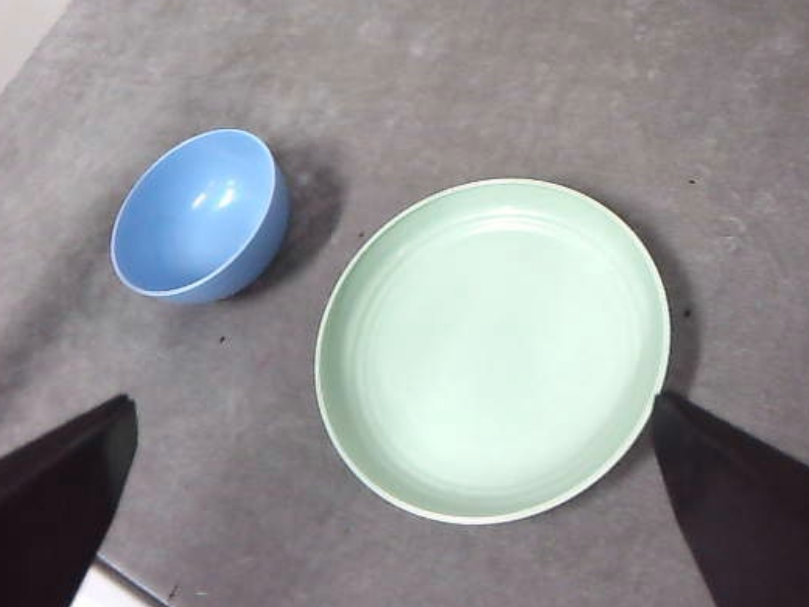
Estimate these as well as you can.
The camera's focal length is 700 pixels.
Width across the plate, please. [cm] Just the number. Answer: 19.3
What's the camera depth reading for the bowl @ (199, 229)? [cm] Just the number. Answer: 53.7
